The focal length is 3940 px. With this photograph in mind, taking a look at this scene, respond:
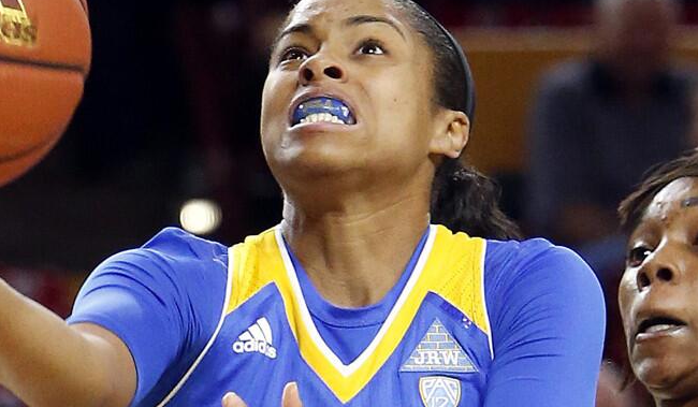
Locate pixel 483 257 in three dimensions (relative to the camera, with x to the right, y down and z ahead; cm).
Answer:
(19, 8, 564)

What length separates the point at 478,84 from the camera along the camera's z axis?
1654 cm

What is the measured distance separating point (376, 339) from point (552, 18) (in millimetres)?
12386

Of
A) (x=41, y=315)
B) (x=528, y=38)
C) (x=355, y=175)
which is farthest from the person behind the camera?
(x=528, y=38)

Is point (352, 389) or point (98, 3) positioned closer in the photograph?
point (352, 389)

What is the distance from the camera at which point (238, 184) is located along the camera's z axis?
15.8m

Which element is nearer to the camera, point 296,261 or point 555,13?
point 296,261

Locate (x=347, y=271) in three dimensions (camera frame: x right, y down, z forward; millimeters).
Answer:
(-2, 95, 5558)

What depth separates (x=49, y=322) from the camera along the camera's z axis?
15.1ft

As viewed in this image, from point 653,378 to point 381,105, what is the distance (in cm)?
114

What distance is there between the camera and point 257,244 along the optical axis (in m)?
5.67

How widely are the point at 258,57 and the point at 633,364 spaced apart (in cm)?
908

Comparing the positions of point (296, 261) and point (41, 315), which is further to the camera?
point (296, 261)

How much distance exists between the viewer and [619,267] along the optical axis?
12701 mm

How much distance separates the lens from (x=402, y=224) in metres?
5.65

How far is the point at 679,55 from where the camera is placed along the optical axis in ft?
54.4

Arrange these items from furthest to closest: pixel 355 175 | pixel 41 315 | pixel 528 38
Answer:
pixel 528 38, pixel 355 175, pixel 41 315

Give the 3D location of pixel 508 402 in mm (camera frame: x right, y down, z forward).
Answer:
(210, 262, 5193)

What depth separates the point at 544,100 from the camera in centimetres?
1491

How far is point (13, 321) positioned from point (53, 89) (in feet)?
1.51

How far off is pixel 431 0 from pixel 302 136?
11.8 m

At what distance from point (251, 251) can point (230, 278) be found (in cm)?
14

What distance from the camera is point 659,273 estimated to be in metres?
6.44
